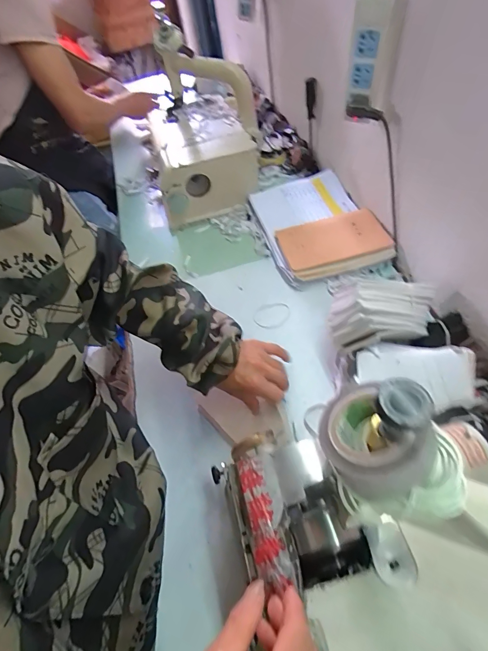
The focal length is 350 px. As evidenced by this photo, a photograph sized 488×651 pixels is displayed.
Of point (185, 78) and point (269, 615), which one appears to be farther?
point (185, 78)

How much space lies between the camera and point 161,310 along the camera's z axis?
1.428 ft

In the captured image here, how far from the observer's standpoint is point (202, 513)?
472 mm

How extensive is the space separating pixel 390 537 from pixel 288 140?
98.6 cm

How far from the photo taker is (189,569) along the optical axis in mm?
436

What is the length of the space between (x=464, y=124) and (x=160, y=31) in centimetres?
67.8

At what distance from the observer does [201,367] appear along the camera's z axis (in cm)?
44.5

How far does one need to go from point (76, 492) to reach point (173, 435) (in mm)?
225

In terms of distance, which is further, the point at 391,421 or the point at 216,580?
the point at 216,580

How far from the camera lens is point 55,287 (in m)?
0.32

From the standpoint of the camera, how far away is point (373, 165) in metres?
0.81

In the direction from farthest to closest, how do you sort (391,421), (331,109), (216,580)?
1. (331,109)
2. (216,580)
3. (391,421)

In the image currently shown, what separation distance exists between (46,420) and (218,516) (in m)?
0.27

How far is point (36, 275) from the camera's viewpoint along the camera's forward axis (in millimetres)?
305

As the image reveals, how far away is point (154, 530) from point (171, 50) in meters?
0.92

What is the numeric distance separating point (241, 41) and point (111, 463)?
152.5cm

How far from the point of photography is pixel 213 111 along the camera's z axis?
0.90 meters

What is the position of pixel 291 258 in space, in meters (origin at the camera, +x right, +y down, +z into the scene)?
(0.093, -0.130, 0.683)

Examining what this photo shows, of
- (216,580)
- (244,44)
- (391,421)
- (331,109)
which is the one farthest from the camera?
(244,44)

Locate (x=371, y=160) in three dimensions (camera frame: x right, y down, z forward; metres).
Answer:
(0.292, -0.377, 0.806)

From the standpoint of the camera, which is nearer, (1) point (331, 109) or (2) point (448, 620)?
(2) point (448, 620)

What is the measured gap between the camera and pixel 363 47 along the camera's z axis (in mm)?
537

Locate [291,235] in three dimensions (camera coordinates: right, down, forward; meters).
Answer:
(0.096, -0.185, 0.723)
